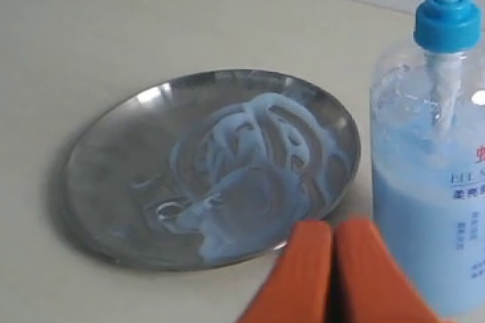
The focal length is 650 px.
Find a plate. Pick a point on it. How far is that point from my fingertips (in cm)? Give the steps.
Where the fingertips would meet: at (333, 272), depth ≈ 12.0 cm
Plate: at (129, 181), depth ≈ 58.4 cm
Forward = object depth - fingertip depth = 58.4 - 12.0 = 46.4 cm
Right of the fingertips ≈ -17.5 cm
Down from the fingertips ≈ 4.9 cm
Distance = √(forward² + right² + down²) = √(46.4² + (-17.5)² + 4.9²) = 49.8 cm
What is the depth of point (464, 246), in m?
0.407
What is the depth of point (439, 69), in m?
0.363
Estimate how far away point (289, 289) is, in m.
0.090
